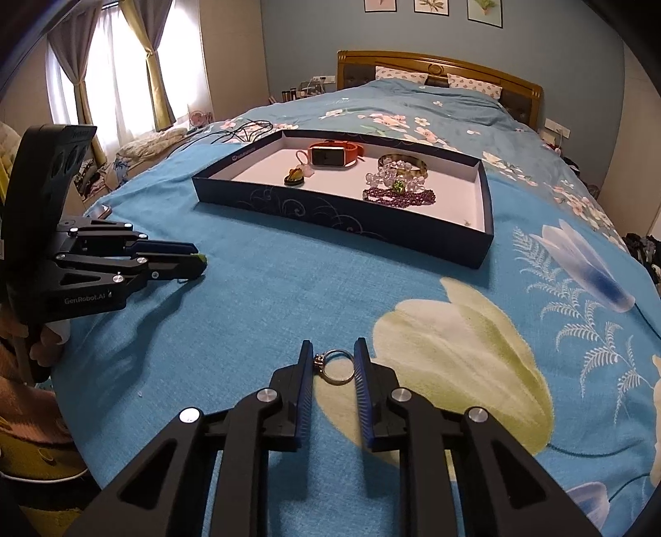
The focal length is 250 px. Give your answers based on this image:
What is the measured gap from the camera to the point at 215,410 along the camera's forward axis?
4.25 inches

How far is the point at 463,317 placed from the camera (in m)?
0.138

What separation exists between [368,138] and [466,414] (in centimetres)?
33.4

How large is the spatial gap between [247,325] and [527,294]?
7.67 inches

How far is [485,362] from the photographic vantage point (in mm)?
117

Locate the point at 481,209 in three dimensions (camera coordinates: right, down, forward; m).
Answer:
(0.138, -0.071, 0.197)

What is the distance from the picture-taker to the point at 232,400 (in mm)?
112

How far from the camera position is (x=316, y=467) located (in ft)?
0.296

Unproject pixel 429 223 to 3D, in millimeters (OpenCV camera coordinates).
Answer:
(66, -42, 158)

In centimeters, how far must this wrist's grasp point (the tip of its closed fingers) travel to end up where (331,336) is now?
1.2

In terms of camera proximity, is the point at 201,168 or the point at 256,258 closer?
the point at 256,258

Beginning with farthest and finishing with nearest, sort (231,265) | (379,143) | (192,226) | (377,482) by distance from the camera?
(379,143)
(192,226)
(231,265)
(377,482)

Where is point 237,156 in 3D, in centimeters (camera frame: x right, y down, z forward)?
(-12.2, -16.8, 28.2)

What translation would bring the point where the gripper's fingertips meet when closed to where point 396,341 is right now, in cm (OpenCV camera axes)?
(3.4, -0.7, 0.3)

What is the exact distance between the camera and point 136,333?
0.137m

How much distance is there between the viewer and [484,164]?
54.5 cm

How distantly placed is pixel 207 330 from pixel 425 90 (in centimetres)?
200.1

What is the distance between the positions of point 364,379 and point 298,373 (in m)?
0.025

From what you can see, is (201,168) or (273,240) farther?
(201,168)

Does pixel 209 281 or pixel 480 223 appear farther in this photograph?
pixel 480 223

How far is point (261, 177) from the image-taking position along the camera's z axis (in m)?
0.278

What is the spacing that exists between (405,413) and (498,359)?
0.084 m

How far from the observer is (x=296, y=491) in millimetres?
82

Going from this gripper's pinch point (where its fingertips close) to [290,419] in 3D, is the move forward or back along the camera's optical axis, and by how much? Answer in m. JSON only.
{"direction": "back", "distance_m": 0.059}

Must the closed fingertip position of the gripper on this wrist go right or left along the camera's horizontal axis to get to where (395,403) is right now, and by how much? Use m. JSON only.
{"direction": "right", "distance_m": 0.020}

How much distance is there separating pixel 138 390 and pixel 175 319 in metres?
0.055

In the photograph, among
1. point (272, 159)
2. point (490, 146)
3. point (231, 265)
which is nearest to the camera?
point (231, 265)
